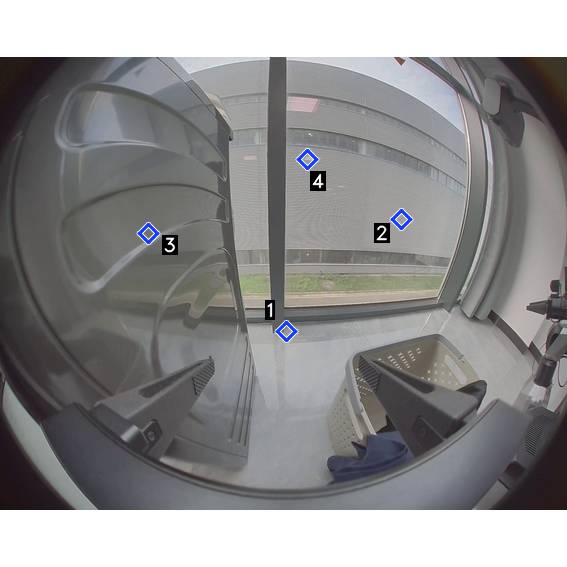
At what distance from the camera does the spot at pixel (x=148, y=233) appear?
96 millimeters, roughly.

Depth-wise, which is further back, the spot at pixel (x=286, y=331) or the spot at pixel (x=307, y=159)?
Farther: the spot at pixel (x=286, y=331)

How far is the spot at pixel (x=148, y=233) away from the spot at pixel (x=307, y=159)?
It's about 762 millimeters.

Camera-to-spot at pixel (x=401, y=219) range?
Approximately 730 millimeters.

